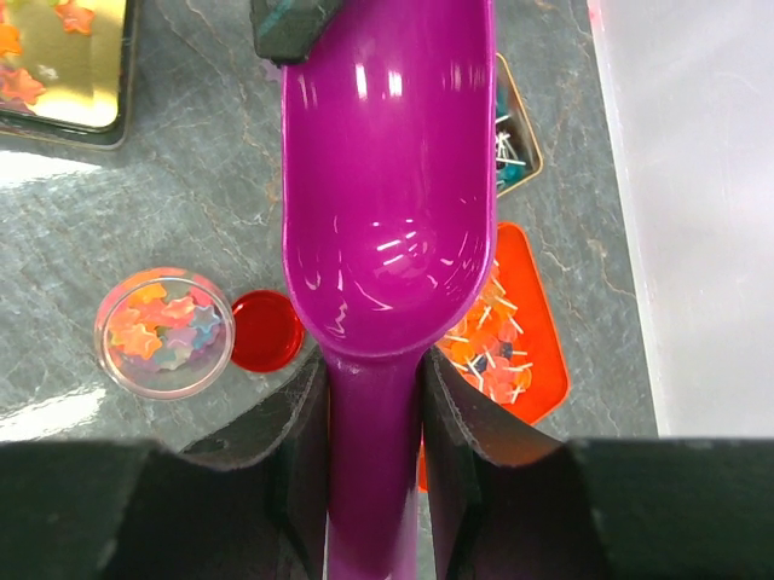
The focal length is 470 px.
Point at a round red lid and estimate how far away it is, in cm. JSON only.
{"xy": [270, 331], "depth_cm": 37.6}
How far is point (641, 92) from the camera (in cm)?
51.8
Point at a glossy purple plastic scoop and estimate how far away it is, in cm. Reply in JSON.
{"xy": [388, 109], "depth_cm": 12.6}
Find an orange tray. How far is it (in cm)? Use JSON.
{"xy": [547, 392], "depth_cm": 46.9}
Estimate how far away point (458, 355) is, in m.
0.451
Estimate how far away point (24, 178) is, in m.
0.309
